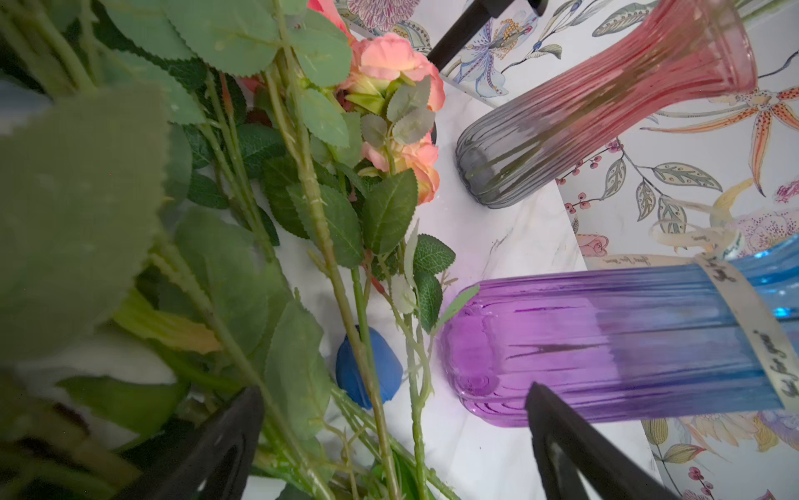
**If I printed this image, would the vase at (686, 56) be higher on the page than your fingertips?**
yes

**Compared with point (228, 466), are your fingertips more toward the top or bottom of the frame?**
top

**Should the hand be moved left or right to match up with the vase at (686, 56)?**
right

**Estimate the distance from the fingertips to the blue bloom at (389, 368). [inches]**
2.4 in

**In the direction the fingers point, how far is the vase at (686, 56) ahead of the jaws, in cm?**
16.6 cm

